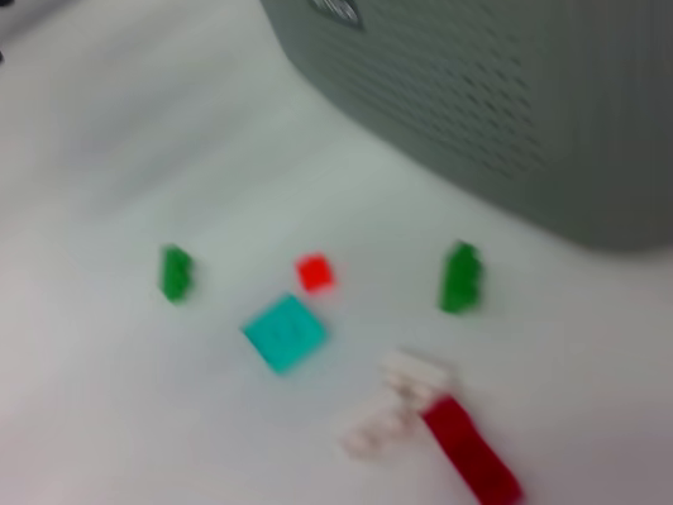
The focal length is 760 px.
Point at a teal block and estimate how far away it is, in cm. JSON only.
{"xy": [286, 333], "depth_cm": 37.6}
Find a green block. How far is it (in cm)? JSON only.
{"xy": [463, 265], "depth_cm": 35.9}
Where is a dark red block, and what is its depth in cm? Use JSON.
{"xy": [493, 485], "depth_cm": 28.9}
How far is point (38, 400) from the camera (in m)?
0.42
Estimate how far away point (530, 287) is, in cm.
35.3
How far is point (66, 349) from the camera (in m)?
0.45
